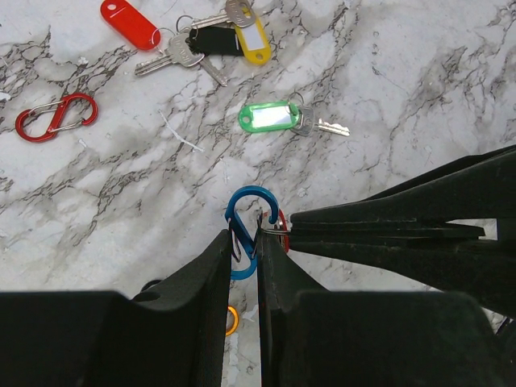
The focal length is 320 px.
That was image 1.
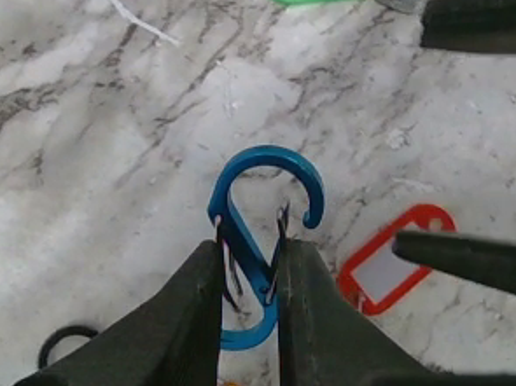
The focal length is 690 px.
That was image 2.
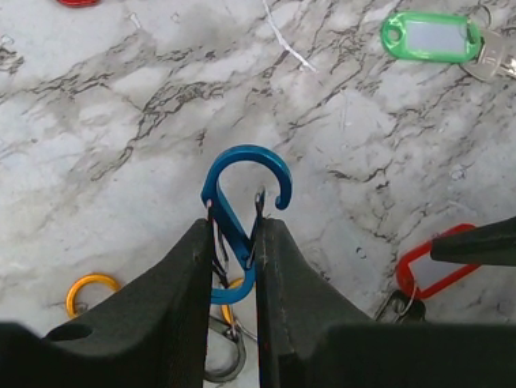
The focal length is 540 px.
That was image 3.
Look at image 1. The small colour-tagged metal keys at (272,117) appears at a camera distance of 248 millimeters.
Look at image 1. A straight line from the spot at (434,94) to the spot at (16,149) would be 341 millimeters long.
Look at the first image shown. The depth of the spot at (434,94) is 293 millimeters.
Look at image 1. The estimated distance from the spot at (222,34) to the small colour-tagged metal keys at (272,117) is 74 millimeters.
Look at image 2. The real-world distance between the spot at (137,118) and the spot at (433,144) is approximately 104 millimeters.
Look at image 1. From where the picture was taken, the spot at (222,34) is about 243 millimeters away.
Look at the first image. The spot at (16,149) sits 204 millimeters from the camera.
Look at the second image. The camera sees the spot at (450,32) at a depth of 122 millimeters.
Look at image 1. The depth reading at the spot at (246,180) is 240 millimeters.
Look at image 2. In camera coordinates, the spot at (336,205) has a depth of 237 millimeters.
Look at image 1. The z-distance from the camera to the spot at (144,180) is 222 millimeters.
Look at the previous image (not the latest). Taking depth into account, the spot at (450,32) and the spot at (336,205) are 120 millimeters apart.
